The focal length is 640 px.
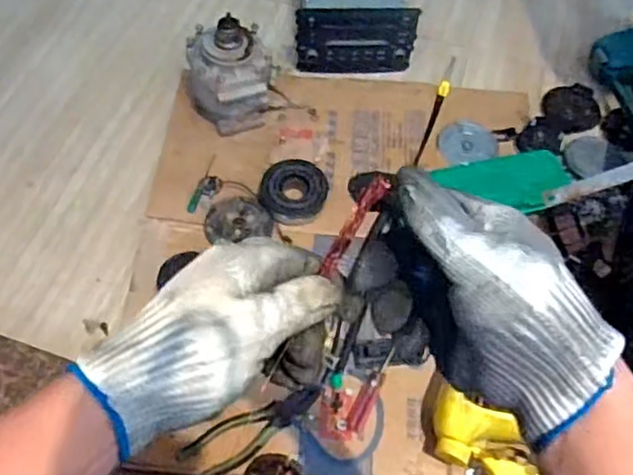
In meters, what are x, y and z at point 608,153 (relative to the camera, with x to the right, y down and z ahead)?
(0.499, -0.144, 1.106)

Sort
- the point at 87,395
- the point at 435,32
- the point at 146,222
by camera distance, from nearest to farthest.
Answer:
the point at 87,395 < the point at 146,222 < the point at 435,32

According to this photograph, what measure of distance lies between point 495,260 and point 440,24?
3.592 ft

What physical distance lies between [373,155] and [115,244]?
0.448m

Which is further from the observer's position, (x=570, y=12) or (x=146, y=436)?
(x=570, y=12)

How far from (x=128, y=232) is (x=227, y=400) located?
74.5 cm

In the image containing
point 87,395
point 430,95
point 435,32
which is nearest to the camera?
point 87,395

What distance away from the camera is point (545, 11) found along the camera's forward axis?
133.4 centimetres

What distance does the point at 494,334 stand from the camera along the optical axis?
29.7 centimetres

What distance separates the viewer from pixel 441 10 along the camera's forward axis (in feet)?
4.289

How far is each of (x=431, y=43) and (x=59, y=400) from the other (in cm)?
112.5

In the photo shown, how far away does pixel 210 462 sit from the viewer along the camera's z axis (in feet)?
2.623

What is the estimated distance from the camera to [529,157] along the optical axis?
41.51 inches

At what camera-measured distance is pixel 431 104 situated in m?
1.134

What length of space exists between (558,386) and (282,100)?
918 mm

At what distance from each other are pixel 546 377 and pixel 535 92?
0.999m

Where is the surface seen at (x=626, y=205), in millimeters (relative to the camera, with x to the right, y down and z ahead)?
(500, -52, 1045)

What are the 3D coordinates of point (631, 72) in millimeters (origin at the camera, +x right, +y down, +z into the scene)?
(554, -290, 1139)

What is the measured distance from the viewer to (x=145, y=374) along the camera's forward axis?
0.292 meters

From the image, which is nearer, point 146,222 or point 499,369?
point 499,369

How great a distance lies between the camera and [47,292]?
93.9cm

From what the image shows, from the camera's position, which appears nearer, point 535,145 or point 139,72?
point 535,145

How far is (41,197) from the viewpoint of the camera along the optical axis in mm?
1019
